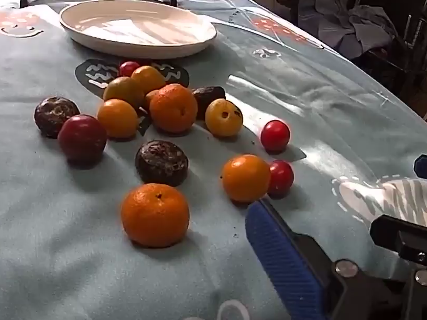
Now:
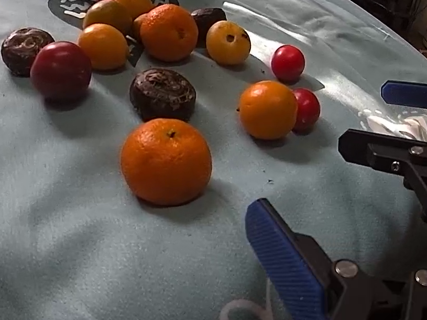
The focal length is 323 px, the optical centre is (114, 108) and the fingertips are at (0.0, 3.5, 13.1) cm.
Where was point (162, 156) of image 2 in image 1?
[150, 211]
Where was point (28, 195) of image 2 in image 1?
[50, 230]
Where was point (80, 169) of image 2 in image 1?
[91, 216]
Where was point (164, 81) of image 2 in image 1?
[163, 152]
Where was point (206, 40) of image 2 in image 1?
[205, 115]
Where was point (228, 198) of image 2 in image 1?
[199, 246]
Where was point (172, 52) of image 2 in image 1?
[174, 126]
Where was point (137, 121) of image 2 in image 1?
[138, 182]
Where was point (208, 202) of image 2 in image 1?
[183, 247]
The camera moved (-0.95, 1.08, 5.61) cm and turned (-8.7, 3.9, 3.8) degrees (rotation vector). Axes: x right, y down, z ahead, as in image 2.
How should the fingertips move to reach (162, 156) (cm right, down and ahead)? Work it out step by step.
In image 1: (150, 211)
Lens distortion: small
Corrected for the turn = (150, 211) rotated by (8.7, -3.9, -3.8) degrees = (132, 157)
Shift in x = 132 - 162 = -30 px
Pixels from centre = 132 - 114 = 18 px
Depth = (focal length * move right - pixels from centre * move ahead) / shift = (323 * (-0.95) - 18 * 5.61) / (-30) = (-306.85 - 100.98) / (-30) = -407.83 / (-30) = 13.6 cm
Right of the camera = (x - centre x) * depth / focal length = (162 - 114) * 13.6 / 323 = 2.0 cm
Down from the camera = (y - centre y) * depth / focal length = (156 - 108) * 13.6 / 323 = 2.0 cm
From the fingertips = (right, down, depth) - fingertips = (2.0, 2.0, 13.6) - (0.0, 3.5, 13.1) = (2.0, -1.5, 0.5) cm
Between the fingers? maybe
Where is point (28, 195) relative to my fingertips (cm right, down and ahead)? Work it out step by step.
In image 1: (50, 230)
Lens distortion: too large to triangulate
Depth by eye ≈ 14.9 cm
Right of the camera ≈ -4.2 cm
Down from the camera ≈ 4.2 cm
From the fingertips = (right, down, depth) - fingertips = (-4.2, 4.2, 14.9) - (0.0, 3.5, 13.1) = (-4.2, 0.7, 1.8) cm
Between the fingers? no
